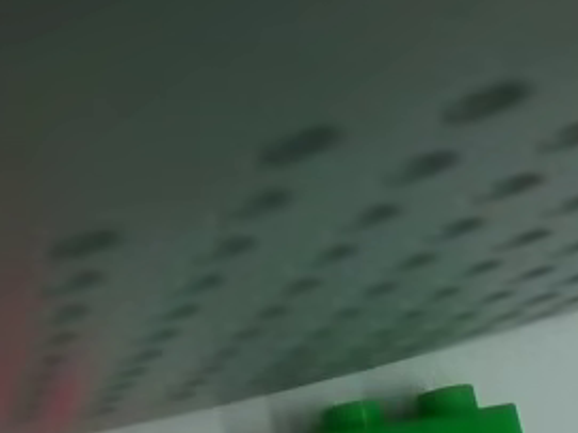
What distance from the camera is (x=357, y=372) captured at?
0.686 feet

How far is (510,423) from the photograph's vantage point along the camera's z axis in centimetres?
20.2

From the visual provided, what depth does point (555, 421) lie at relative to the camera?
0.719 ft

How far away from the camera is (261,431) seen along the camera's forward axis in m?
0.207
